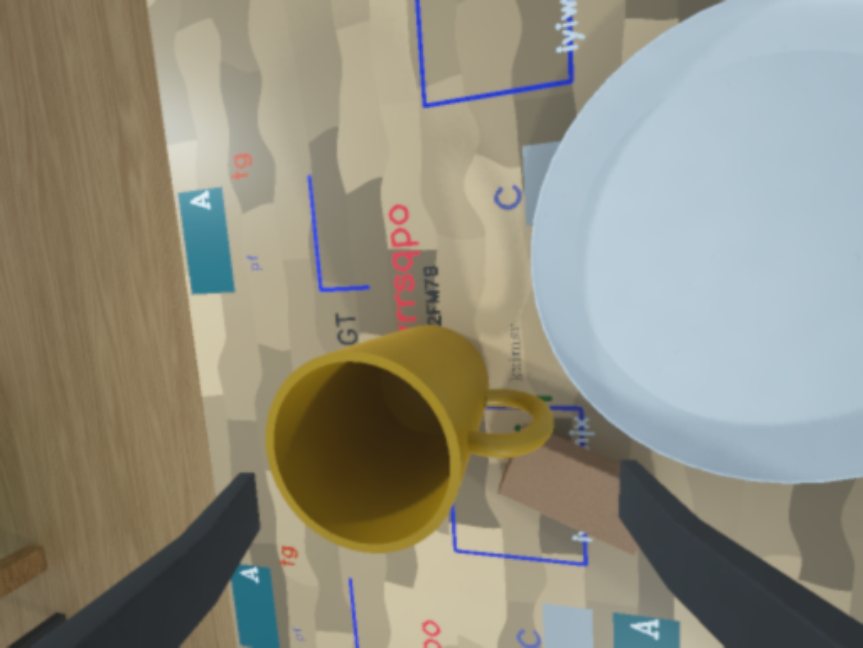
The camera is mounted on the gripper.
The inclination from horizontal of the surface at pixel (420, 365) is 88°.
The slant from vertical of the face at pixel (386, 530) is 2°.
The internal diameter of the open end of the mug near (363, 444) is 0.080 meters.
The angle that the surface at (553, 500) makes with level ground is 0°.
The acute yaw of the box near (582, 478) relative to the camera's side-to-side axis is 19°.
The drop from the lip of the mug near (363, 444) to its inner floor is 0.110 meters.
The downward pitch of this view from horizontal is 72°.
